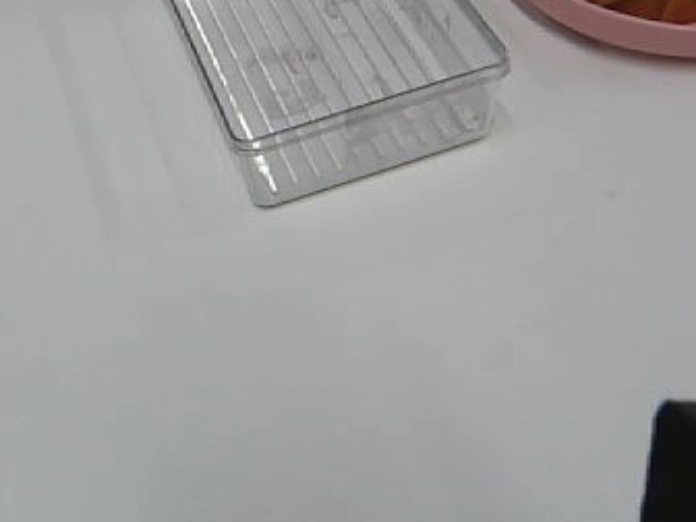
Question: Please tell me the depth of point (295, 305) as seen from the camera.
Answer: 44.0 cm.

Question: How far back from the lens is point (218, 419)?
Answer: 40.7 cm.

Question: Pick the farther one: point (543, 413) or point (552, 44).
Answer: Point (552, 44).

Question: Length of the straight line joining point (218, 419) and point (295, 305)?
Answer: 6.2 cm.

Question: how far away is point (572, 460) from the camera in this shot
Answer: 39.0 cm.

Question: So how far is point (133, 85) from point (13, 477)?
Answer: 22.3 cm.

